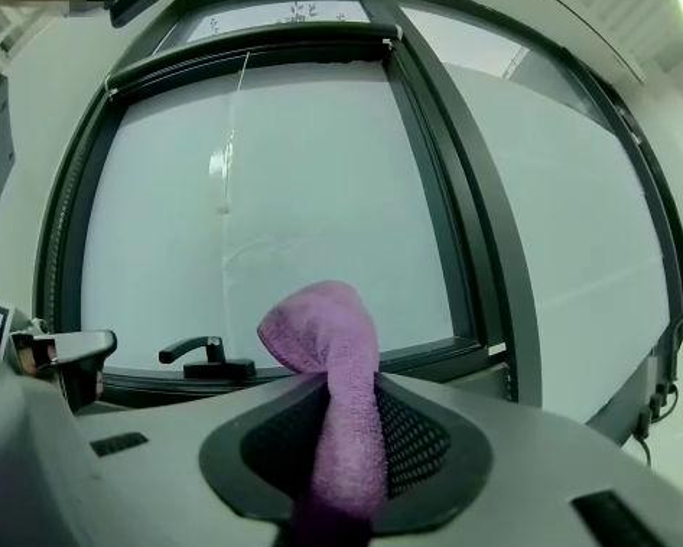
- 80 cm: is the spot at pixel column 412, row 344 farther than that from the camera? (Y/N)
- N.
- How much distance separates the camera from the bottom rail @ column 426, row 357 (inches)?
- 11.8 in.
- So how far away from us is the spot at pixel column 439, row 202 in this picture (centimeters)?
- 35.3 cm.
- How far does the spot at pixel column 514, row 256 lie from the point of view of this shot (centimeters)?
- 28.7 cm.
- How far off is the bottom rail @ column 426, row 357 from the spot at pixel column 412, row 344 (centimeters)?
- 5.2 cm.
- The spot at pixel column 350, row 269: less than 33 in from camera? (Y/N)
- Y.
